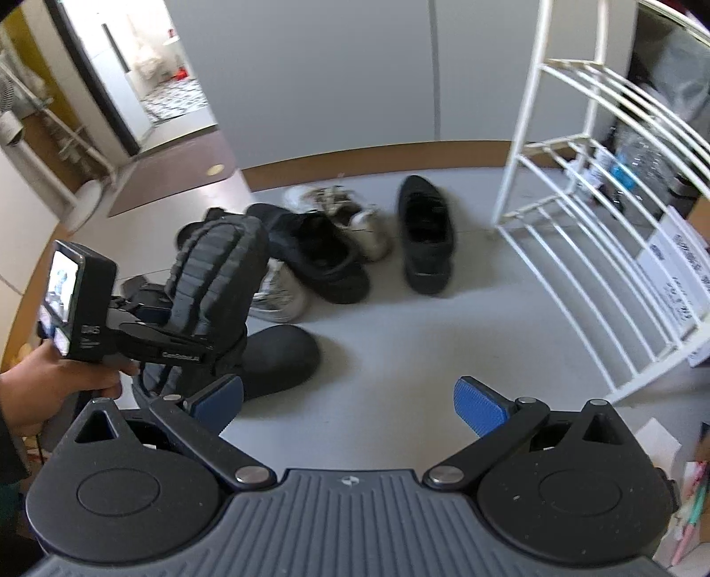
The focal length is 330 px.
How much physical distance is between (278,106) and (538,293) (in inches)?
25.58

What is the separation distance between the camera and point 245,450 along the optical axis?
0.50 m

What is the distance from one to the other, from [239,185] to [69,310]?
78.6 cm

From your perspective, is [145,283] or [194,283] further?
[145,283]

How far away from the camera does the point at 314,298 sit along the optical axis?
2.063 ft

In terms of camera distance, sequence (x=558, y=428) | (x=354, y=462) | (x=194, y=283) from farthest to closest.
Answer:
(x=354, y=462)
(x=194, y=283)
(x=558, y=428)

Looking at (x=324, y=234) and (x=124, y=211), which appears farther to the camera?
(x=124, y=211)

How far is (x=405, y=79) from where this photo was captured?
54.7 cm

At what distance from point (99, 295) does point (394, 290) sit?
0.50 metres

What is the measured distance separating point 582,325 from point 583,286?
9.0 cm

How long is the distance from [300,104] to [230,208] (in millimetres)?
345

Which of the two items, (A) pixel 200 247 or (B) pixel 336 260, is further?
(B) pixel 336 260

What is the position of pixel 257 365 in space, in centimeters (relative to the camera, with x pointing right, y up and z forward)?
(-14.8, -9.9, 49.8)

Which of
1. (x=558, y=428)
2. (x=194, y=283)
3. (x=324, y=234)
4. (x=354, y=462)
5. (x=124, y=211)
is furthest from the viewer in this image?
(x=124, y=211)

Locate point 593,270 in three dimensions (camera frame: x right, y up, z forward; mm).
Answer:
(475, 61, 520)

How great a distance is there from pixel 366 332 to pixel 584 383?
0.41 meters

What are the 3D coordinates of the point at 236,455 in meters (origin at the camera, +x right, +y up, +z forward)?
(-0.026, -0.034, 0.064)

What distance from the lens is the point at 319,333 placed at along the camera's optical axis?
592 mm

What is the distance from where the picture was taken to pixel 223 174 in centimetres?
90.9

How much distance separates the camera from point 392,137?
678 mm

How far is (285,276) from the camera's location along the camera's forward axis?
21.78 inches

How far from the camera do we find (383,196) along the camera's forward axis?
2.426 ft

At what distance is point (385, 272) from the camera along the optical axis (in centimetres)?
63.5
